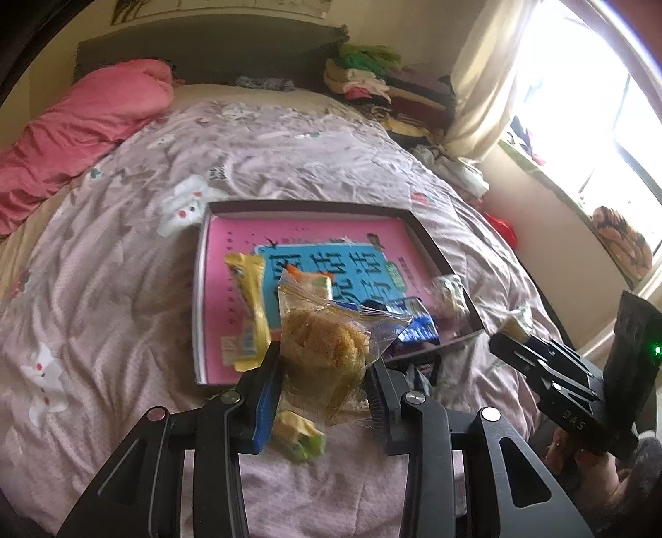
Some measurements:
Q1. Check: the point at 121,201 nearer than 64 centimetres to camera? Answer in JSON.
A1. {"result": true}

Q2. what is distance between the point at 160,325 and the point at 509,212
Answer in centimetres. Answer in JSON.
A2. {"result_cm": 192.4}

Q3. distance from camera to the point at 305,332? Answer in centimetres. Answer in JSON.
A3. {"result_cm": 9.2}

Q4. Length of the straight line joining the point at 305,332 and the point at 286,380? Answer in centimetres. Answer in JSON.
A4. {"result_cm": 2.3}

Q5. Work out how far the point at 298,479 is from the camera's viewpoint. Answer in centimetres. Answer in JSON.
A5. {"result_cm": 15.5}

Q6. Estimate how far from the lens the point at 310,137 is. Answer in centimetres. Answer in JSON.
A6. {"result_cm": 64.1}

Q7. Distance from the point at 310,137 to the point at 121,201? Answer in centimetres. Answer in JSON.
A7. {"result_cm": 53.2}

